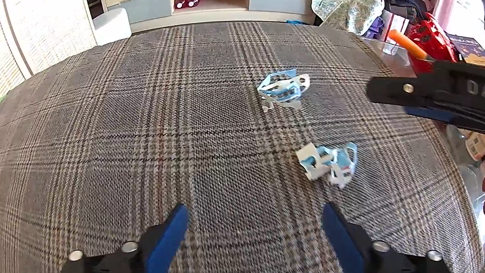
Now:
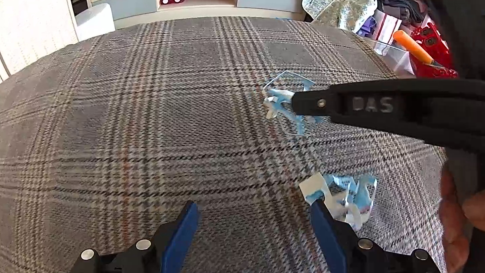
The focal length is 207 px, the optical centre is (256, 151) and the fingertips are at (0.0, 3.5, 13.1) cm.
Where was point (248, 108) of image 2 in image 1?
[258, 97]
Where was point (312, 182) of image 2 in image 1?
[306, 150]
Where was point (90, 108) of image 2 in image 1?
[126, 98]
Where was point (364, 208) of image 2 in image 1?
[344, 166]
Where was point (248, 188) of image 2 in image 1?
[258, 154]
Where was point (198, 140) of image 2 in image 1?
[219, 120]
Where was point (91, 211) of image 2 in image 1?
[130, 174]
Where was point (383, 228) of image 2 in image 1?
[371, 193]
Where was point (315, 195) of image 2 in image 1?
[308, 161]
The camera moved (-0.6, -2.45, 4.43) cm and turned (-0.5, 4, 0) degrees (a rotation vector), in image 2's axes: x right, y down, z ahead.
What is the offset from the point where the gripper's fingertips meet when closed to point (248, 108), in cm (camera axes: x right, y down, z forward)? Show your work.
In image 1: (258, 97)
Lens distortion: too large to triangulate
Depth by eye ≈ 18.4 cm
Right of the camera = (x − centre x) × depth / focal length = (248 − 256) × 18.4 / 207 = -0.7 cm
Down from the camera = (y − centre y) × depth / focal length = (108 − 151) × 18.4 / 207 = -3.8 cm
From the fingertips = (right, down, depth) − fingertips = (-0.7, -3.8, 18.4) − (0.0, 3.5, 13.1) = (-0.7, -7.3, 5.3) cm
Between the fingers? no
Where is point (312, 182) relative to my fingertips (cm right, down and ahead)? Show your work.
In image 1: (306, 150)
Lens distortion: small
Corrected for the turn = (306, 150) rotated by (0.5, -4, 0) degrees = (291, 148)
Disparity in y = 148 − 182 = -34 px
Pixels from centre = 148 − 151 = -3 px
Depth = (focal length × move down − pixels from centre × move ahead) / disparity = (207 × (-2.45) − (-3) × 4.43) / (-34) = (-507.15 − (-13.29)) / (-34) = -493.86 / (-34) = 14.5 cm
Right of the camera = (x − centre x) × depth / focal length = (312 − 256) × 14.5 / 207 = 3.9 cm
Down from the camera = (y − centre y) × depth / focal length = (182 − 151) × 14.5 / 207 = 2.2 cm
From the fingertips = (right, down, depth) − fingertips = (3.9, 2.2, 14.5) − (0.0, 3.5, 13.1) = (3.9, -1.3, 1.4) cm
Between the fingers? no
